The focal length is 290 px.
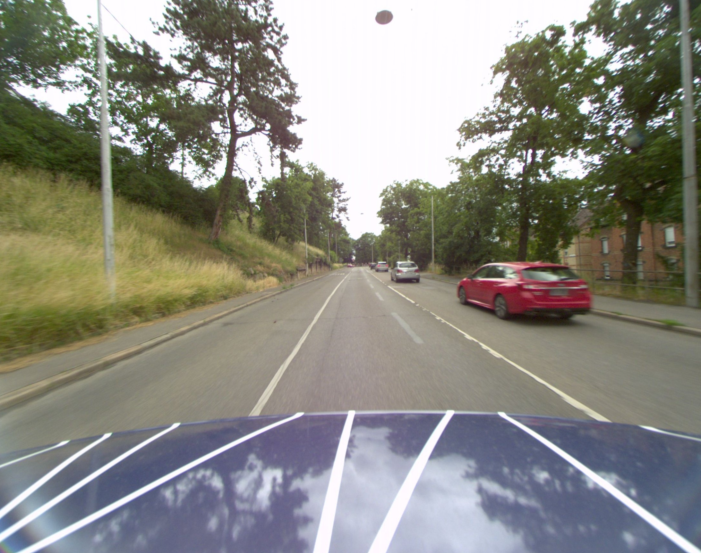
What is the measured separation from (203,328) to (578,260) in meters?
50.7

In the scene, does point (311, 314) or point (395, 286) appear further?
point (395, 286)

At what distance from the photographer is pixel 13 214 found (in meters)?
12.0

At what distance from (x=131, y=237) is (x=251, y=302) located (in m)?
7.34

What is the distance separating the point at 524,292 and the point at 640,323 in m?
3.17

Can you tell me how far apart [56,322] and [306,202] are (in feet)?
95.5

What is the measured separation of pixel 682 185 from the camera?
28.9 ft

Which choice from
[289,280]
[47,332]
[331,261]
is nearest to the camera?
[47,332]

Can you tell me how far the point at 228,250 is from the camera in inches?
861

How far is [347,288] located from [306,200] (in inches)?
720

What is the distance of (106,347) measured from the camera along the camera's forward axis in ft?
21.0

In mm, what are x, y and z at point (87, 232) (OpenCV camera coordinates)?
(-11788, -1991, 13127)

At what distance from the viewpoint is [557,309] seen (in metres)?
5.65

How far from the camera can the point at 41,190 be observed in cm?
1484

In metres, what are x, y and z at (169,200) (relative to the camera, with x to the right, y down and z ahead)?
(-12.98, -5.47, 20.93)

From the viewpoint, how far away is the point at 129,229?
15.9m

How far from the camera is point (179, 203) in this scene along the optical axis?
2098 centimetres

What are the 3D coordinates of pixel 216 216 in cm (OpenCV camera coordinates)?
(-1119, -508, 2428)

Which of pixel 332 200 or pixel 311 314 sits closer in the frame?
pixel 311 314

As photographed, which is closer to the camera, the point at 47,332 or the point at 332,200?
the point at 47,332

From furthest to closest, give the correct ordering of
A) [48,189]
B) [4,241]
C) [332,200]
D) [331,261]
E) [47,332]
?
[331,261] → [332,200] → [48,189] → [4,241] → [47,332]

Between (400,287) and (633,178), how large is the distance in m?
11.6

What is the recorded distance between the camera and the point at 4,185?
45.0 ft
